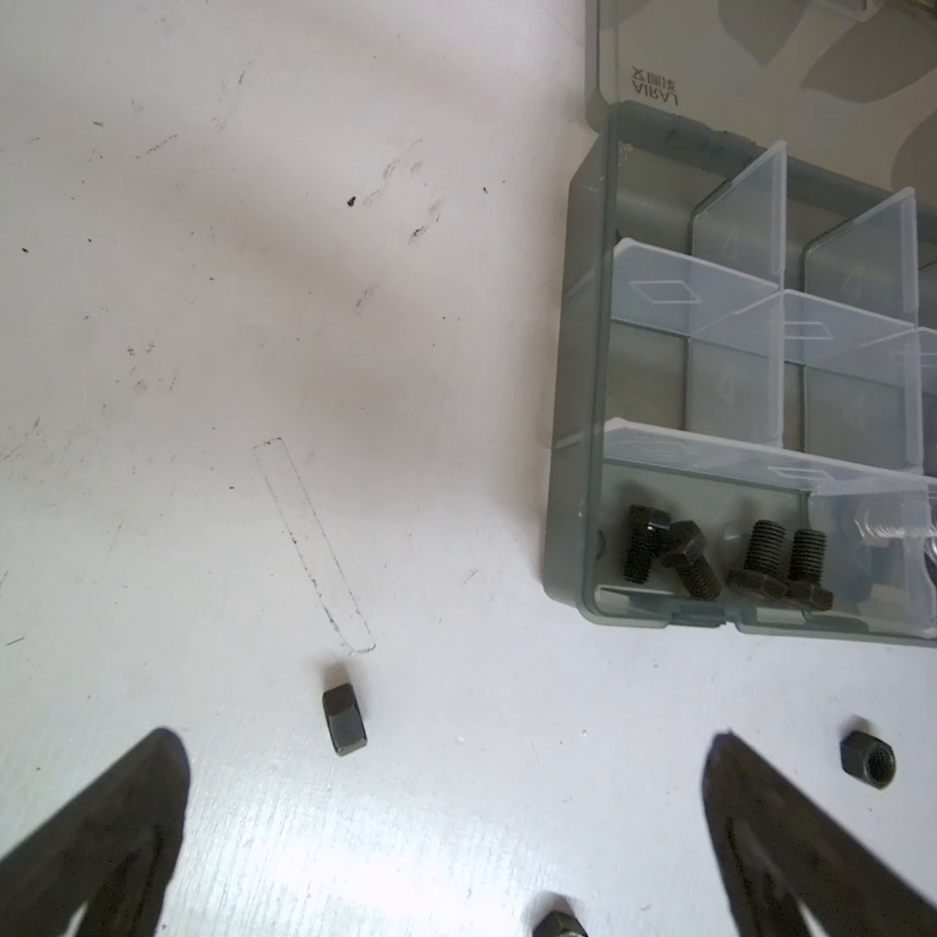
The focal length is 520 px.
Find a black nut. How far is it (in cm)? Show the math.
Pixel: (867, 759)
Opposite edges: (840, 745), (895, 772)
Span in pixels = sqrt((895 - 840)^2 + (772 - 745)^2) = 61 px
Physical span ≈ 3.0 cm
Distance from the camera = focal length * physical span / span in pixels = 520 * 3.0 / 61 = 25.6 cm
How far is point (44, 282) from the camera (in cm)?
19.9
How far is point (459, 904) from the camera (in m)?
0.210
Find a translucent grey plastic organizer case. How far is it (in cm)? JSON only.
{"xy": [721, 271], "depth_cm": 20.6}
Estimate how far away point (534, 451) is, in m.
0.242
